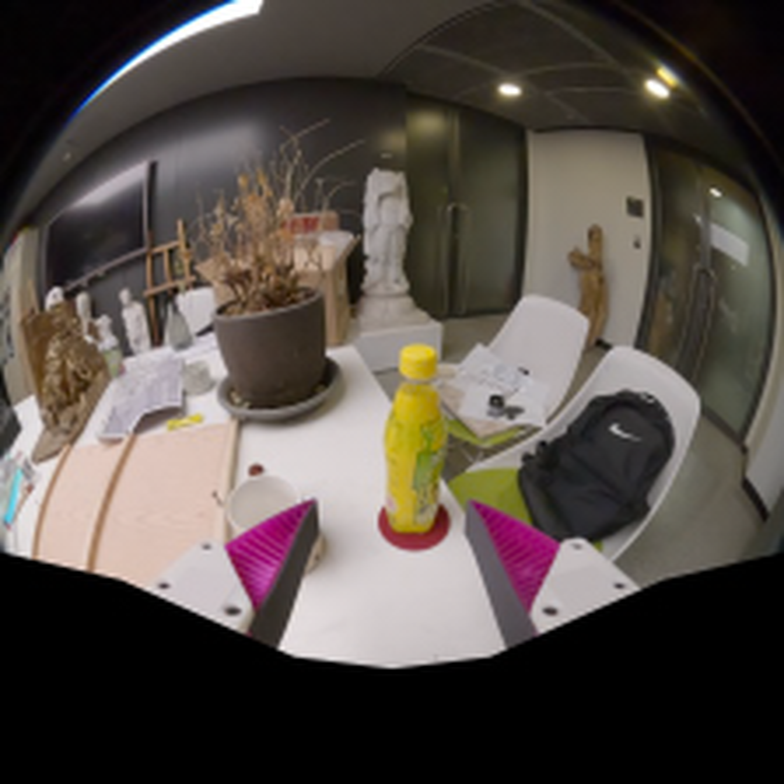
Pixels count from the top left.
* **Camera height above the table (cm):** 32.9
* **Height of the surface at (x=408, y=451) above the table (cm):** 14.4
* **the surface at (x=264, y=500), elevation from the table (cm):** 5.8
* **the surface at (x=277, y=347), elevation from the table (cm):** 14.2
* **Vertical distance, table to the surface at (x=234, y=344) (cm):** 15.5
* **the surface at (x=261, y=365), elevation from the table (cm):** 11.2
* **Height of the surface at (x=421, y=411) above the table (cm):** 18.2
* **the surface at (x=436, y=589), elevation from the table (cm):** 0.0
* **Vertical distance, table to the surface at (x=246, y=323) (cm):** 19.3
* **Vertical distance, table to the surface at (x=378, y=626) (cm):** 0.0
